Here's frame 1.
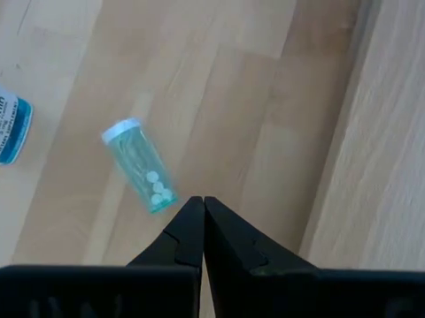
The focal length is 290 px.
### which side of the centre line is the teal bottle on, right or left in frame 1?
left

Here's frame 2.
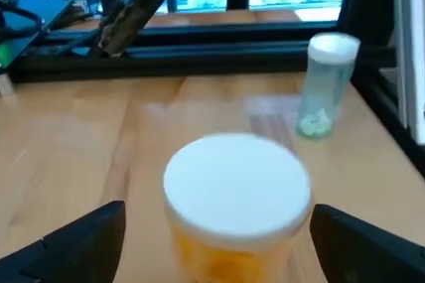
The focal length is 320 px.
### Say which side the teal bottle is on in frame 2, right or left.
right

